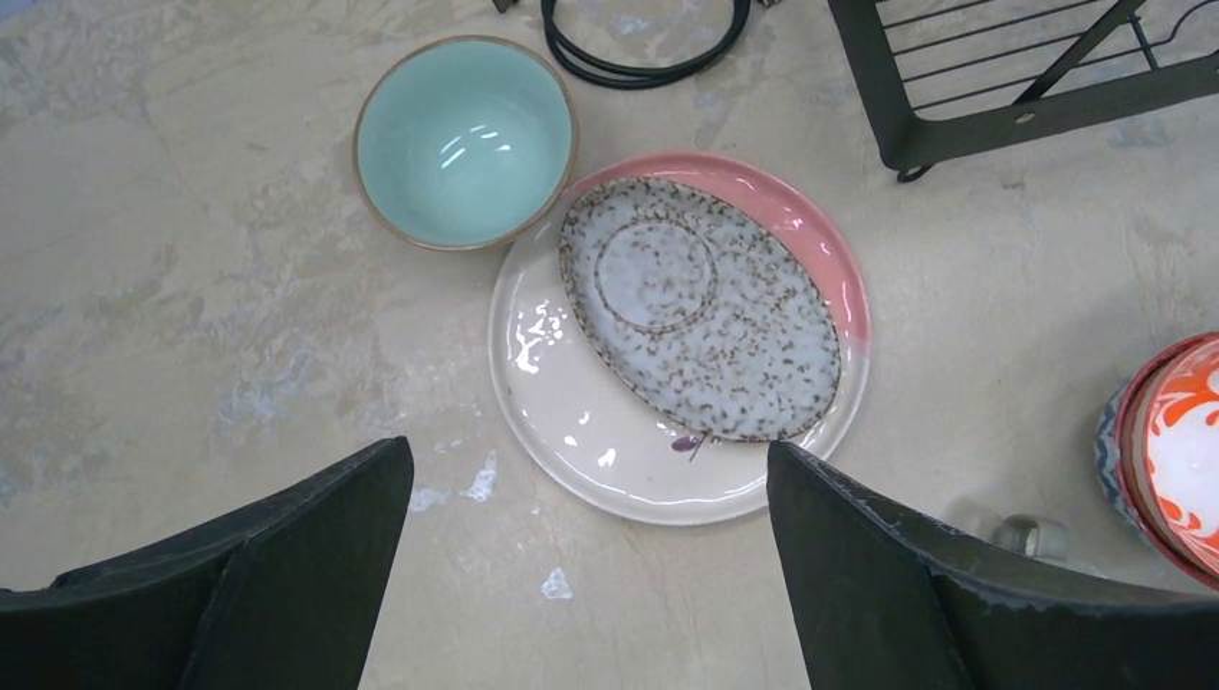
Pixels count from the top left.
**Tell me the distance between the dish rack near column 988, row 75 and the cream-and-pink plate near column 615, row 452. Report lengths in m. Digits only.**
0.307

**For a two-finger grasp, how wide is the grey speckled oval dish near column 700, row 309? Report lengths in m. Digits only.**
0.114

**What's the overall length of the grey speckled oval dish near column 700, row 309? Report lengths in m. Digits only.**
0.175

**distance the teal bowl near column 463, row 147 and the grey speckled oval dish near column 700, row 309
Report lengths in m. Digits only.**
0.164

